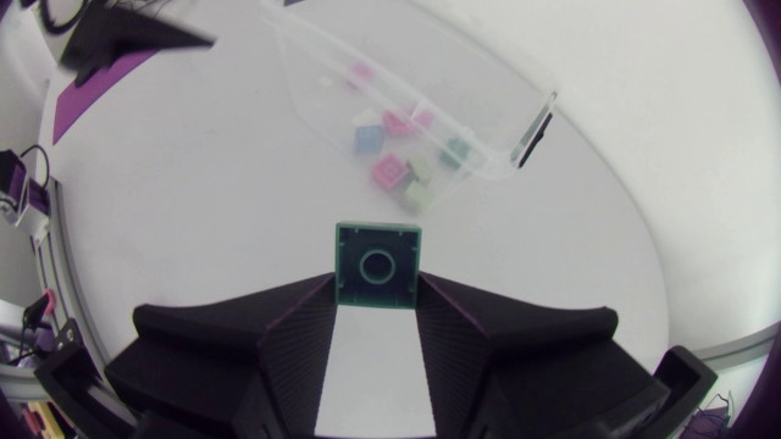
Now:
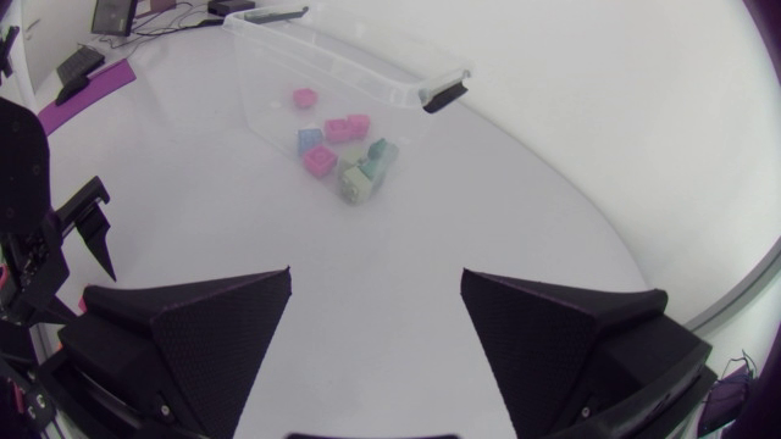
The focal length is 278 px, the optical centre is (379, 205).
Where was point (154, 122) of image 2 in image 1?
[187, 103]
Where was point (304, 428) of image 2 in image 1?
[354, 426]
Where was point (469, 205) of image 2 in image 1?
[524, 214]
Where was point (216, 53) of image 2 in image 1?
[252, 7]
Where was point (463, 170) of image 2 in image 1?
[523, 169]
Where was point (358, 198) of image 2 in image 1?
[420, 212]
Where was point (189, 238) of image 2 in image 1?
[243, 252]
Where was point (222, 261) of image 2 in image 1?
[280, 279]
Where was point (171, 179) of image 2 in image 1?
[215, 180]
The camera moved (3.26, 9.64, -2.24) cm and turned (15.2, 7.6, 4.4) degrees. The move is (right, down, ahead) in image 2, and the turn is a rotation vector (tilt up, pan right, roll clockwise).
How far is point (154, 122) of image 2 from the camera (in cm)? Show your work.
In image 1: (187, 103)
Lens distortion: too large to triangulate
Depth by eye ≈ 34.4 cm
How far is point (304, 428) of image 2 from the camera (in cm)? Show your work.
In image 1: (354, 426)
Lens distortion: too large to triangulate
Depth by eye ≈ 17.3 cm
